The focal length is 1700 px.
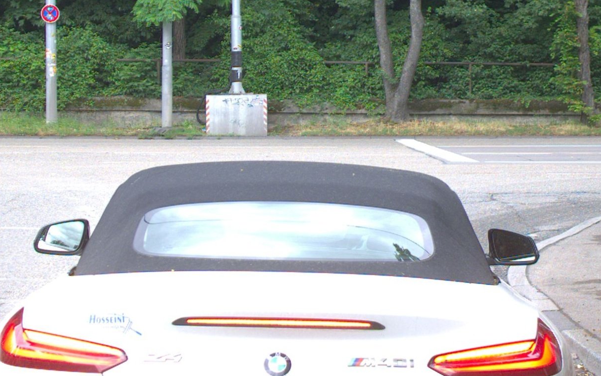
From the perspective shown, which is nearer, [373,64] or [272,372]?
[272,372]

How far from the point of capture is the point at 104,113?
40.7 meters

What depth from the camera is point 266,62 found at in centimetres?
4104

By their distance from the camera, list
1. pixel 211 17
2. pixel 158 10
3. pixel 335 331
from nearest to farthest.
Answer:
1. pixel 335 331
2. pixel 158 10
3. pixel 211 17

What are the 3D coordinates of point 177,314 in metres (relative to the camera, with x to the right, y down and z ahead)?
(-0.36, 0.36, 4.90)

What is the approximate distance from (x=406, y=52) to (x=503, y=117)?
2805mm

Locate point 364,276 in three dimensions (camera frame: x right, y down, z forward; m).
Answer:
(0.20, 0.27, 5.20)

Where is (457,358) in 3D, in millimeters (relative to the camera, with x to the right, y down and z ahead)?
(435, 470, 4732)

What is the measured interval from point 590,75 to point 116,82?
11535 mm

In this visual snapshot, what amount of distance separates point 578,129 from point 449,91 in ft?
11.7

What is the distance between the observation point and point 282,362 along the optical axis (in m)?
4.69

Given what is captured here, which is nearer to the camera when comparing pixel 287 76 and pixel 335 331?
pixel 335 331

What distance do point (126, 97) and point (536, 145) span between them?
10.5m

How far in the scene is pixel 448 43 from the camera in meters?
41.2

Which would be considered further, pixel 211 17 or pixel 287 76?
pixel 211 17

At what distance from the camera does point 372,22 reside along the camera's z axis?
42.8 m

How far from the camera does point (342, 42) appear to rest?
43618 mm

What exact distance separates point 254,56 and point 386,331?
116ft

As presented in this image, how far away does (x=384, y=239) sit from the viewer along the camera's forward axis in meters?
5.43

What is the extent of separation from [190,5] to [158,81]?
256cm

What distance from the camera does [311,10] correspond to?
42.2 meters

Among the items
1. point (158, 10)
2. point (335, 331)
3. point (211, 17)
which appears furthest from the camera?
point (211, 17)

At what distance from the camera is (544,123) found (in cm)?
4059
